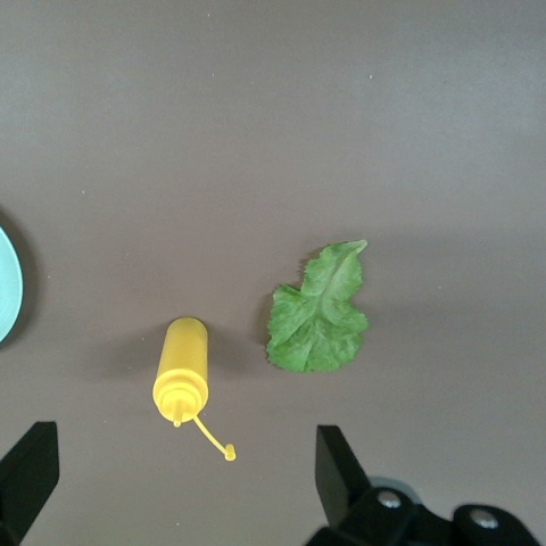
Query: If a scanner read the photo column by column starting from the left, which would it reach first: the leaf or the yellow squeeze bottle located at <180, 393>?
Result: The yellow squeeze bottle
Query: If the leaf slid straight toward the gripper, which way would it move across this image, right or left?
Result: Left
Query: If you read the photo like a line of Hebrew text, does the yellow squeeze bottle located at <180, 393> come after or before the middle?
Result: After
